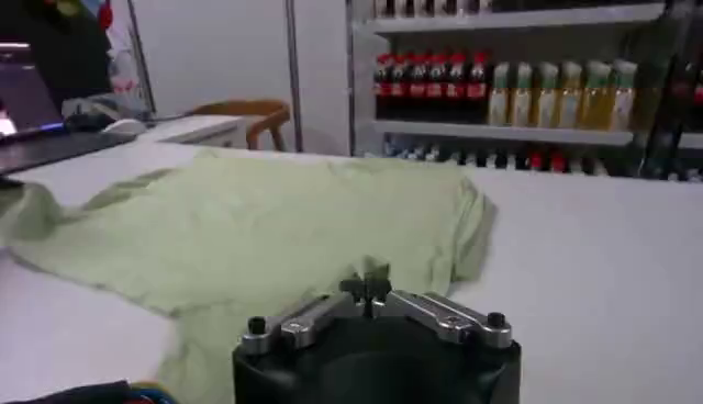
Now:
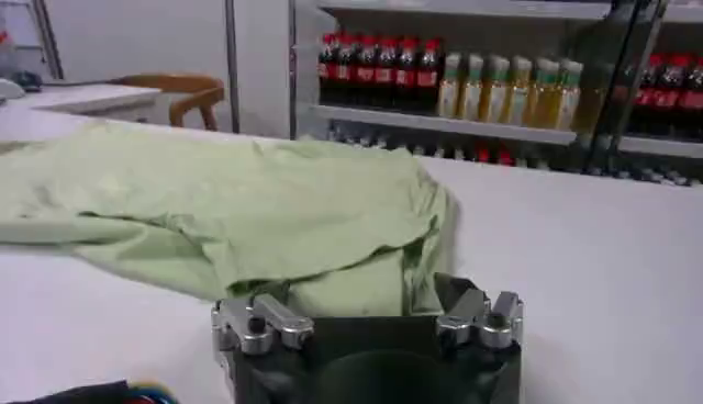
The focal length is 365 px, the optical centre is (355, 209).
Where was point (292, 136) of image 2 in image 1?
[352, 150]
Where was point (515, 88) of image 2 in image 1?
[566, 93]
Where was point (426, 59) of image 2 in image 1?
[475, 72]
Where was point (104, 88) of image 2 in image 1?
[203, 119]
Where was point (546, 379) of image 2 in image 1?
[541, 321]
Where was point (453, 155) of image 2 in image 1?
[505, 160]
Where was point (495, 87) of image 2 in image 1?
[545, 93]
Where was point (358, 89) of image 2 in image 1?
[411, 104]
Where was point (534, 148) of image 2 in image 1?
[589, 150]
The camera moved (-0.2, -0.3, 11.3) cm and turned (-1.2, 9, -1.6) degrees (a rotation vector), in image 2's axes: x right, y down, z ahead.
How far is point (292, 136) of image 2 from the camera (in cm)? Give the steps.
Match in image 1: (352, 150)
Lens distortion: small
Without the rotation = (352, 150) rotated by (1.2, -9, 1.6) degrees = (296, 140)
Shift in x = 296 - 292 = 4 px, too small to triangulate
Depth ~ 126.8 cm
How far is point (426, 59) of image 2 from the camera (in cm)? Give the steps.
Match in image 1: (475, 72)
Lens distortion: small
Without the rotation = (475, 72) rotated by (1.2, -9, 1.6) degrees = (418, 71)
Shift in y = 71 - 59 = 12 px
Pixels from centre = 71 - 209 = -138 px
Depth = (focal length * move down - pixels from centre * move ahead) / shift = (365 * (-0.3) - (-138) * 11.3) / 12 = (-109.5 - (-1559.4)) / 12 = 1449.9 / 12 = 120.8 cm
